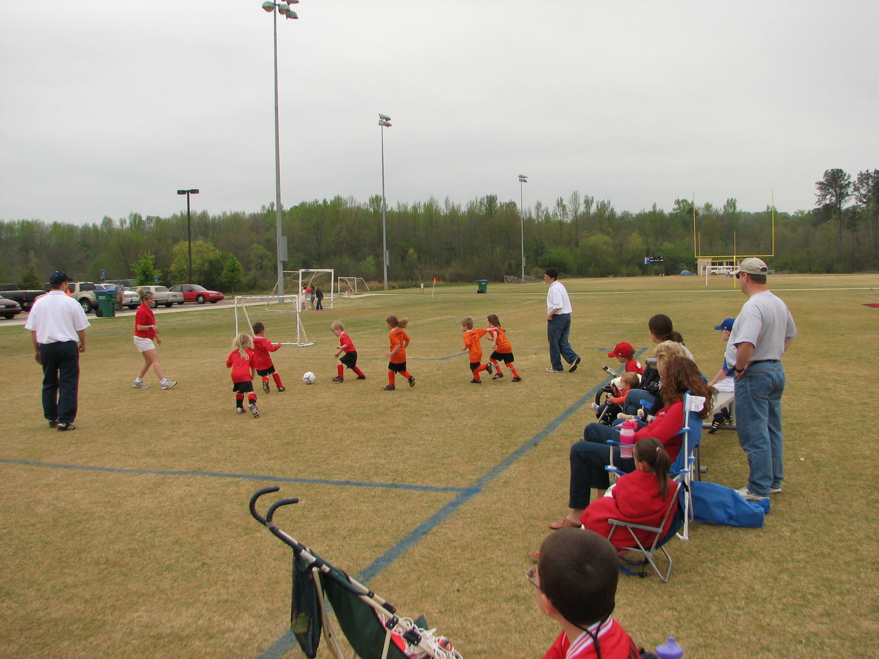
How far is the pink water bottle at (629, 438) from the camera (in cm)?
452.7
